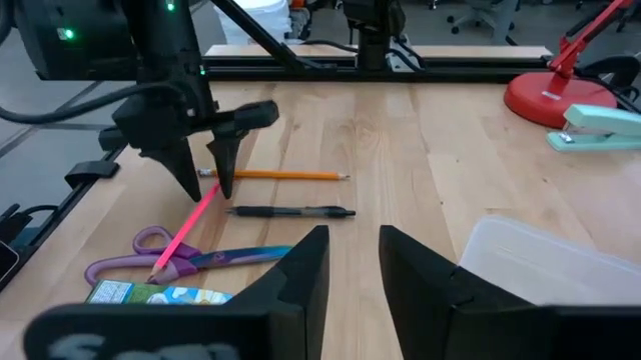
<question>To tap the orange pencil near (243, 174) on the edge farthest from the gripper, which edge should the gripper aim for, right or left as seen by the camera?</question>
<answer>Left</answer>
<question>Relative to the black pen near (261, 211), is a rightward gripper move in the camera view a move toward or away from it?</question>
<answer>Away from</answer>
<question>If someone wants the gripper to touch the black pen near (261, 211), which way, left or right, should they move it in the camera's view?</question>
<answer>Left</answer>
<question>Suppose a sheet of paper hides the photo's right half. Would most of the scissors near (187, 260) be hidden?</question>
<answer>No</answer>
